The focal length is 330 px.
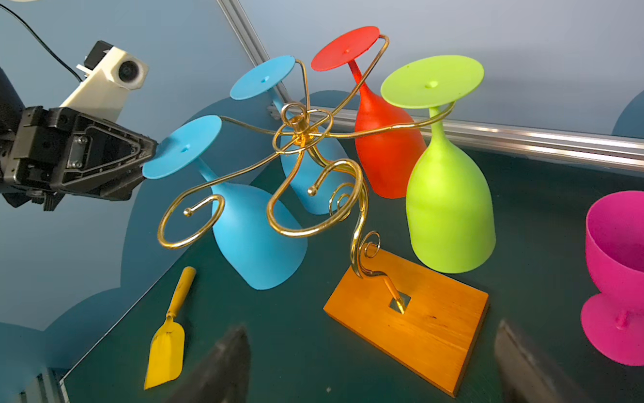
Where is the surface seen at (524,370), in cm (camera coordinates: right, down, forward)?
(5.0, 3.8, 8.0)

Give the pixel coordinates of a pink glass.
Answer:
[642,258]

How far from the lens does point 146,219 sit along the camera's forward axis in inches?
33.02

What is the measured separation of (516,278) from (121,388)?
26.95 inches

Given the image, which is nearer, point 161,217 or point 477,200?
point 477,200

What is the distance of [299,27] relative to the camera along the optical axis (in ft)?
2.421

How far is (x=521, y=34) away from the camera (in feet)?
1.373

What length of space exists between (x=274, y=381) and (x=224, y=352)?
0.479m

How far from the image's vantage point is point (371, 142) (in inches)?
14.31

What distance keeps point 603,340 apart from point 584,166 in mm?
249

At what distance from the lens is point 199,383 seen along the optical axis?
8.1cm

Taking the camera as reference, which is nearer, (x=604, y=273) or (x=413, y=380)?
(x=604, y=273)

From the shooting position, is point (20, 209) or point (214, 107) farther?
point (214, 107)

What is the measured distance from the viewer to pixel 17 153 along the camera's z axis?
0.314 meters

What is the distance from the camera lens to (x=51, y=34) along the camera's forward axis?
0.645 metres

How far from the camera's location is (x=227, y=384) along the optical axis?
93mm

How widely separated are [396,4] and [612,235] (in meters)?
0.450

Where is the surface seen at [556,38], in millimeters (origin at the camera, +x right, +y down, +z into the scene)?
(324, -209, 390)
